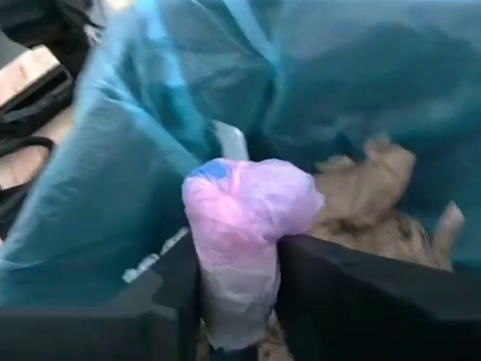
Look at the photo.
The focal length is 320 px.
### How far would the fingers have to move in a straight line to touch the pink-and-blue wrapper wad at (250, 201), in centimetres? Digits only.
3.1

